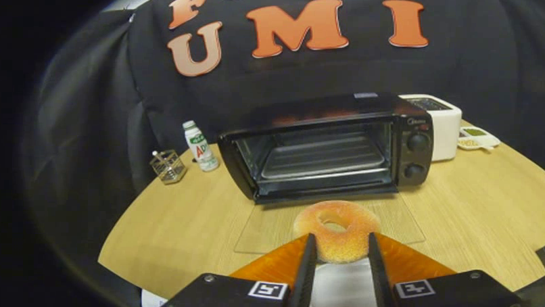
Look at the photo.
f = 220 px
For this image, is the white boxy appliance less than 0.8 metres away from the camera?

Yep

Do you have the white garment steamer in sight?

Nope

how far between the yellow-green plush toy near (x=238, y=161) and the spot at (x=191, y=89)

I can't answer that: there isn't a yellow-green plush toy in the photo.

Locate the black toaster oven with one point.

(x=326, y=144)

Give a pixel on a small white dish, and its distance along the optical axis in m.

(x=477, y=138), 0.423 metres

